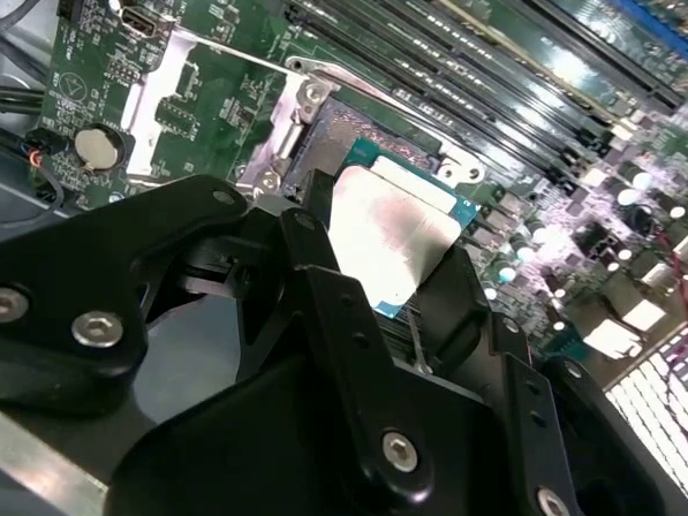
Query: Please identify which of the spot at pixel column 681, row 33 and the spot at pixel column 566, row 441 is nearest the camera.
Result: The spot at pixel column 566, row 441
Query: how far behind the spot at pixel column 512, row 472, depth-wise, is the spot at pixel column 680, row 228? Write numbers in words.
Result: One hundred forty-two millimetres
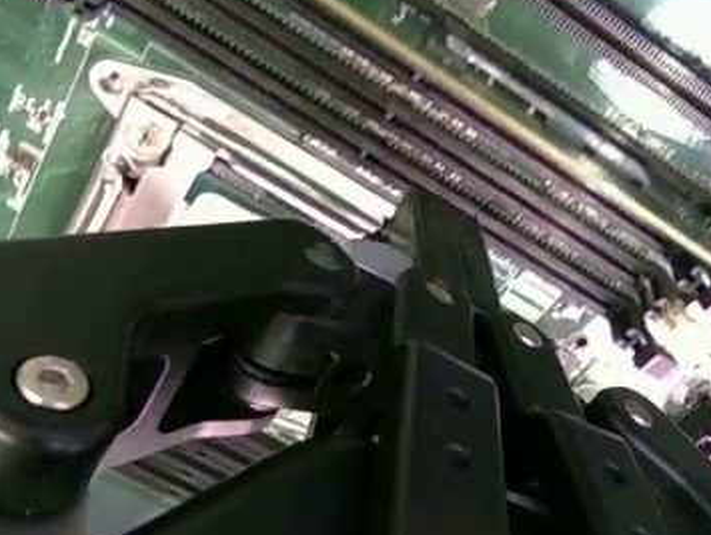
Query: Please identify which of the spot at pixel column 555, row 307 and the spot at pixel column 49, row 375 is nearest the camera.
Result: The spot at pixel column 49, row 375
Query: how far behind the spot at pixel column 61, row 1, depth-wise, is the spot at pixel column 465, row 185? Write numbers in words.
Result: Twenty-six millimetres
